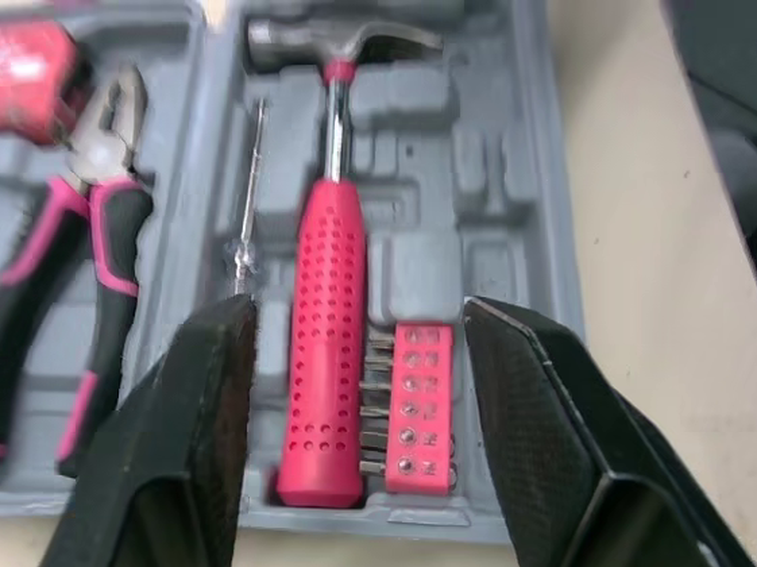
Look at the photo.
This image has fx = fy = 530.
Can I get the width of the pink handle at pixel (317, 475)?
The pink handle at pixel (317, 475) has a width of 2.1 centimeters.
The pink handle at pixel (317, 475), length end to end?
The estimated length of the pink handle at pixel (317, 475) is 10.2 centimeters.
how far away is the pink handle at pixel (317, 475) from the camera in this shot
From the lens, the pink handle at pixel (317, 475) is about 13.9 centimeters away.
